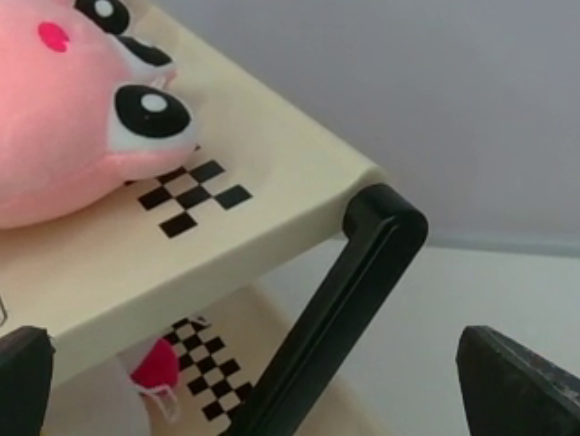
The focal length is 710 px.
Relative to the camera, the spot at <333, 424> sits at a depth of 42.2 centimeters.
The depth of the spot at <270, 82> is 81.1 centimeters.
The camera is separated from the spot at <461, 301> by 78.8 centimeters.
